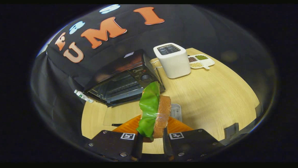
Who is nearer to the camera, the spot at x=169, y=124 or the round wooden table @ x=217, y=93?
The spot at x=169, y=124 is closest.
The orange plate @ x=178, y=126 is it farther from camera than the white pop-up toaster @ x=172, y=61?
no
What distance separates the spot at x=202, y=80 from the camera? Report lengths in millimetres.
Close to 313 millimetres.
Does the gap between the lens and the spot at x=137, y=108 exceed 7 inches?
yes
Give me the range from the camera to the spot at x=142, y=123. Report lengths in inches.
It's roughly 3.6 inches from the lens.
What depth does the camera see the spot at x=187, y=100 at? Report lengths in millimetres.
Maybe 288 millimetres.
